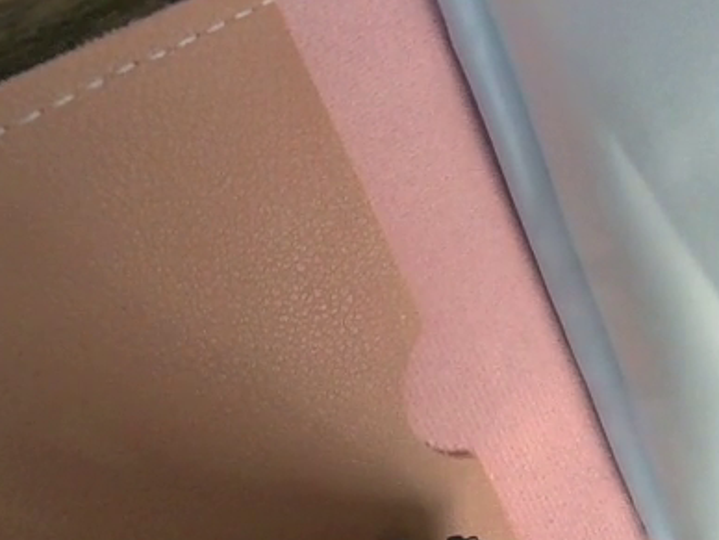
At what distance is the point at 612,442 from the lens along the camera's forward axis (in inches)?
4.01

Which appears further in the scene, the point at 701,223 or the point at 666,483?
the point at 666,483

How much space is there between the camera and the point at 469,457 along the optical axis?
0.314 feet

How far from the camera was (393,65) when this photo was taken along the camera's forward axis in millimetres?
85

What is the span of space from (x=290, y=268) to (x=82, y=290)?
0.85 inches

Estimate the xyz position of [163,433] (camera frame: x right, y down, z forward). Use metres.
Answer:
(-0.021, 0.018, 0.080)

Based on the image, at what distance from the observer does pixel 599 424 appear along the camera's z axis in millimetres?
102

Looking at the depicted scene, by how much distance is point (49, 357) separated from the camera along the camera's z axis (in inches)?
2.94

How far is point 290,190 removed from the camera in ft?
0.270

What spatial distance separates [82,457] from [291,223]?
3.3 centimetres

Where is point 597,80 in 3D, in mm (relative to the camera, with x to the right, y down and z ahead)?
(25, -20, 76)

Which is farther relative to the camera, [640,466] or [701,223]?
[640,466]

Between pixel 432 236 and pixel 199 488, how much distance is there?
0.040 metres

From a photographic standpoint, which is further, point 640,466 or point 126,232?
point 640,466

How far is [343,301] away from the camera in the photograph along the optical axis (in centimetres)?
8.6

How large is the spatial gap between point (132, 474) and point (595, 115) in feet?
0.208

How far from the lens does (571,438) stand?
0.329 feet

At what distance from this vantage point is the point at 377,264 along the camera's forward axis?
0.288ft

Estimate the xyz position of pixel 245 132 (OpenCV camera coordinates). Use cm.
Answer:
(-1.2, -1.4, 7.9)

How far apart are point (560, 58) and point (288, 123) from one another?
0.099 feet
